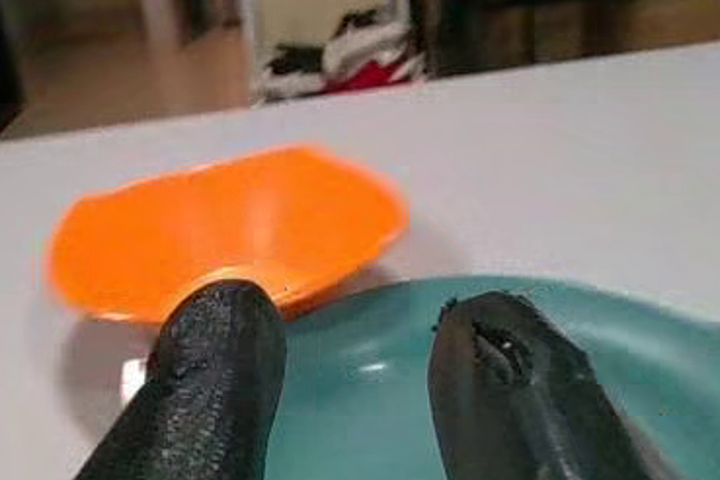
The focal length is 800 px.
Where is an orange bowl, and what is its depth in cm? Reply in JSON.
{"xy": [295, 219], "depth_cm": 42.5}
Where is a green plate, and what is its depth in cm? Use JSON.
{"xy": [717, 385], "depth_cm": 26.7}
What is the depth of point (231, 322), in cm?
8.1
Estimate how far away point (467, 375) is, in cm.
8.4
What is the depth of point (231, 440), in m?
0.067
